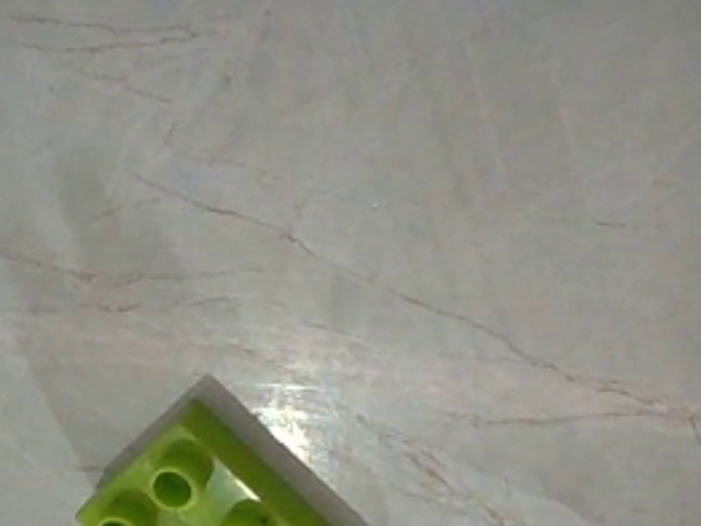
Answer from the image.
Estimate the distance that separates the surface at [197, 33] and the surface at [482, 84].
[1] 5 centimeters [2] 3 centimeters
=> 1
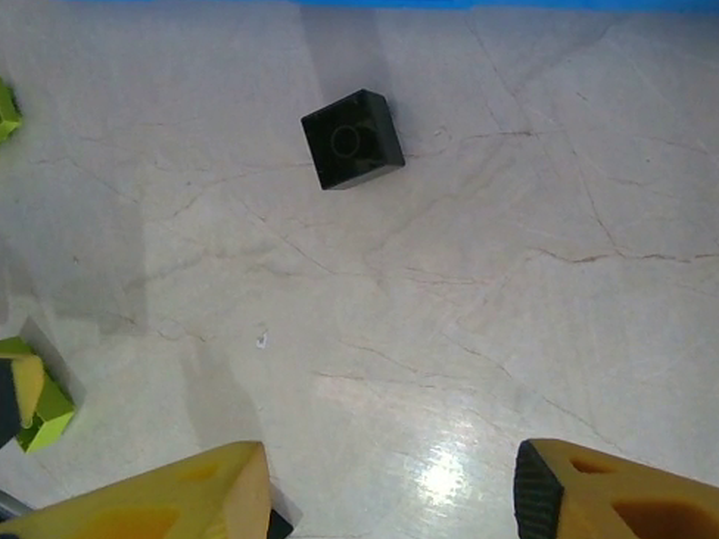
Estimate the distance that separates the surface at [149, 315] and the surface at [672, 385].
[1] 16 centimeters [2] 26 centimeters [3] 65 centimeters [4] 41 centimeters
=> 2
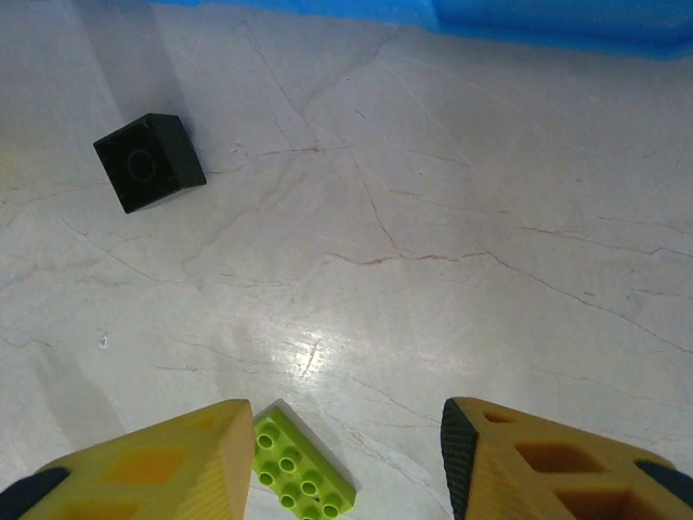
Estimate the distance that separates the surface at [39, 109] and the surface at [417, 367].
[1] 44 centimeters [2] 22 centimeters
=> 2
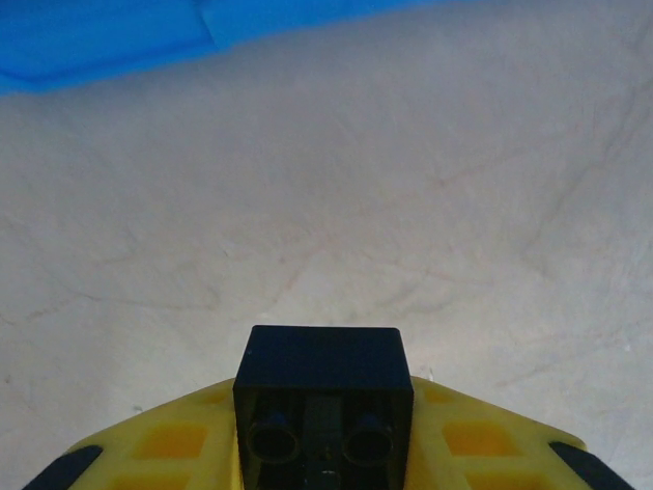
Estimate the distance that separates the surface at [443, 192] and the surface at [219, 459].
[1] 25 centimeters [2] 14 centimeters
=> 2
